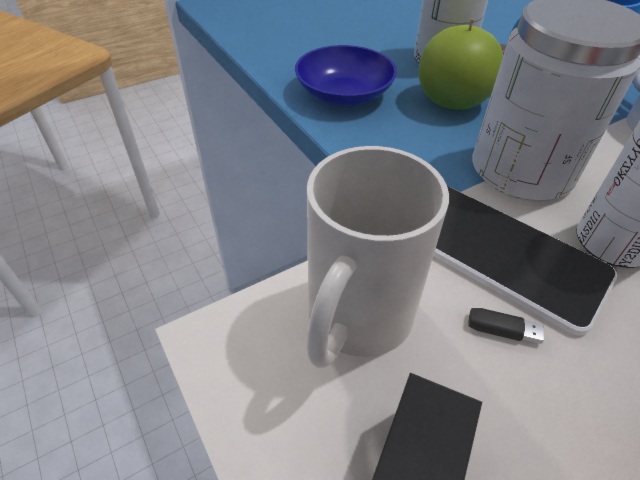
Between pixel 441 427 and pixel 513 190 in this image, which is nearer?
pixel 441 427

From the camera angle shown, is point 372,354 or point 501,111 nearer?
point 372,354

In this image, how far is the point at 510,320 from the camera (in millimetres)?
293

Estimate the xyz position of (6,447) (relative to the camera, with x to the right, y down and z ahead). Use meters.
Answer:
(-0.588, 0.389, 0.881)

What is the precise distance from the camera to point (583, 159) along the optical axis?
0.350 m

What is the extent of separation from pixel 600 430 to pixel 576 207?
0.184 meters

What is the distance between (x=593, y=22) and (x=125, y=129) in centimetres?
100.6

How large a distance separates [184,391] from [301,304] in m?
0.089

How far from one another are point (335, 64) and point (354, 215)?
281mm

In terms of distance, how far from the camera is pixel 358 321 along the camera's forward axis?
0.844 feet

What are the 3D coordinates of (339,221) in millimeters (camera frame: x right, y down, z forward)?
(12, -11, 287)

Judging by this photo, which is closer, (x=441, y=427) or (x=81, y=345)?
(x=441, y=427)

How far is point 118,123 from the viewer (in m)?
1.071

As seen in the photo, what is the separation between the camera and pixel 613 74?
297 millimetres

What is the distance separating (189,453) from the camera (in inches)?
34.57

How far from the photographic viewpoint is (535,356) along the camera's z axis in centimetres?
28.6

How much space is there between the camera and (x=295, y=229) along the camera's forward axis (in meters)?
1.115
